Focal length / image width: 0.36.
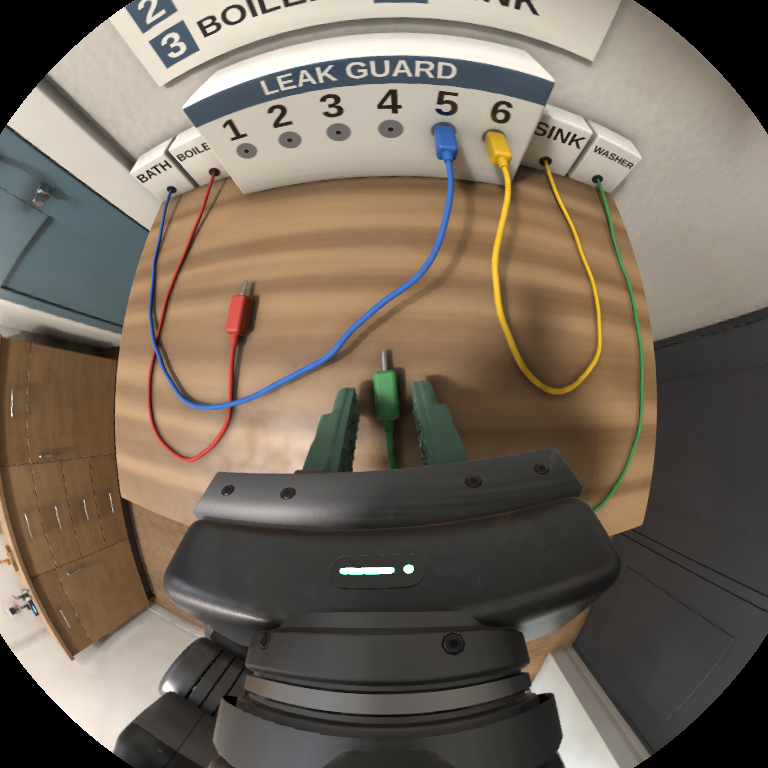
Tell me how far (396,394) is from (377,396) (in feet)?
0.038

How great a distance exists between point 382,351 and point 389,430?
4.9 cm

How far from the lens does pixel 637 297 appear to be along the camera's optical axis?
0.568 feet

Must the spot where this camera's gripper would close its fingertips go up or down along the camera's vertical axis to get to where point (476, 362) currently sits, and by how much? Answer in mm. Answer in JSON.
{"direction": "up", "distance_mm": 23}

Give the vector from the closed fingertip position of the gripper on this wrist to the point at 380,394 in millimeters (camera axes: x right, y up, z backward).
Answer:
(-3, 3, -2)

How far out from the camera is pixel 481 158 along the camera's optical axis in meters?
0.158

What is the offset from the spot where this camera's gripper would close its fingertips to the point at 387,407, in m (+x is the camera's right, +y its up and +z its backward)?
(0.001, -0.005, -0.001)

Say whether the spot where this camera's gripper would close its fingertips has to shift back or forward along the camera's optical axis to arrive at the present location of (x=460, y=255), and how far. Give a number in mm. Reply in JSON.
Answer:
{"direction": "forward", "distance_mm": 20}

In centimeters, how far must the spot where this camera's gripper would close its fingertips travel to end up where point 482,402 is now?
6.6

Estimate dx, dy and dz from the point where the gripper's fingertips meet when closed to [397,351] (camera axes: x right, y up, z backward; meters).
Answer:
(0.008, 0.030, -0.017)

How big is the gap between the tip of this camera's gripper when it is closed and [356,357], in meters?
0.037

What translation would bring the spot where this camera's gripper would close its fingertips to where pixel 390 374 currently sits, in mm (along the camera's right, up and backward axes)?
(3, 15, -2)

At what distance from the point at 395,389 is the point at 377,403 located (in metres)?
0.014

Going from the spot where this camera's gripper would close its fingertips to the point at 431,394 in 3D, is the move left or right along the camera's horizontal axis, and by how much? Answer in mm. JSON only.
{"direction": "right", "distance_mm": 24}

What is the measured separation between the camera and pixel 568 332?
175 mm

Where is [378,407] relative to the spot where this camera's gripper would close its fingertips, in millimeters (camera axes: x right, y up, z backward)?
(-4, -5, -1)

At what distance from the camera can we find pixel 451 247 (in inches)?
7.27

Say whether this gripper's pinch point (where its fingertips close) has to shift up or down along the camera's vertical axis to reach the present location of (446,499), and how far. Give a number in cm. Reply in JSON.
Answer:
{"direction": "down", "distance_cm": 1.9}

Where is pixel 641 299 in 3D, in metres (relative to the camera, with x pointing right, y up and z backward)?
(0.245, 0.081, -0.173)

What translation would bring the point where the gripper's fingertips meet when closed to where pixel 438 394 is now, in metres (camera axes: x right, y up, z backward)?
(0.035, 0.002, -0.014)
